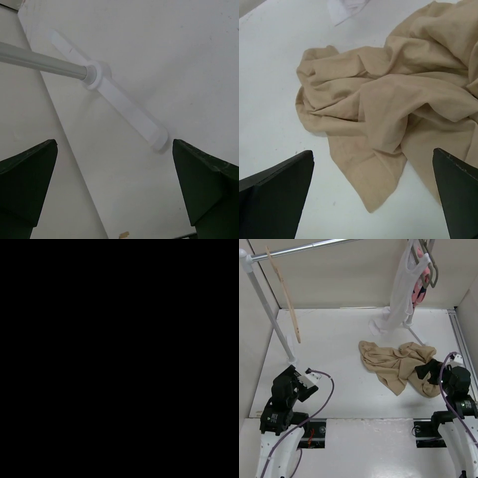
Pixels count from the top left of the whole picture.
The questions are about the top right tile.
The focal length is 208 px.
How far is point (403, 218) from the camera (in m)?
0.284
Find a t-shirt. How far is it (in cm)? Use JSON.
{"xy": [411, 99], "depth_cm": 21.2}
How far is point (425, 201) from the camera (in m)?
0.274
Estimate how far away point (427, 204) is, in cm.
27.2
